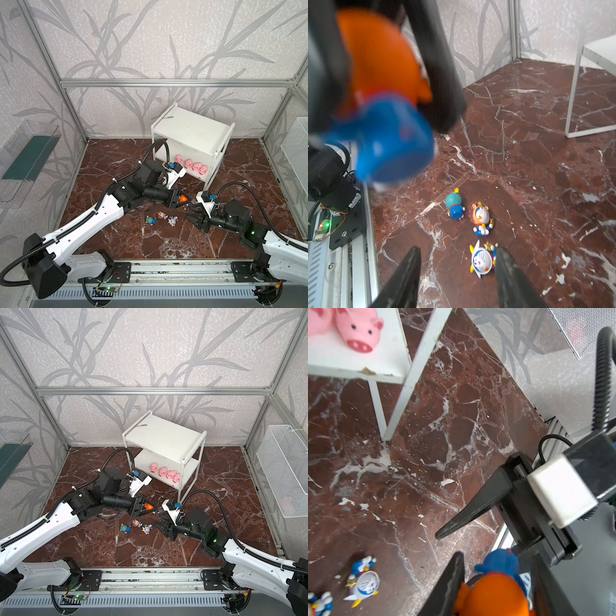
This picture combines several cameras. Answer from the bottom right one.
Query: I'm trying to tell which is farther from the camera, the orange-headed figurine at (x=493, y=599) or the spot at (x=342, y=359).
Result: the spot at (x=342, y=359)
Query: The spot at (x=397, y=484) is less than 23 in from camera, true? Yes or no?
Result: yes
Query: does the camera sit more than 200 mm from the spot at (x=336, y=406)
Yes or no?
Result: yes
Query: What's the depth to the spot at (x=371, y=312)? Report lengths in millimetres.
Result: 177 mm
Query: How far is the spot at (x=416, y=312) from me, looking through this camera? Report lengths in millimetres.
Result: 459 mm
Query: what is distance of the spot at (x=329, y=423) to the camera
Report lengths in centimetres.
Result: 31.8 cm
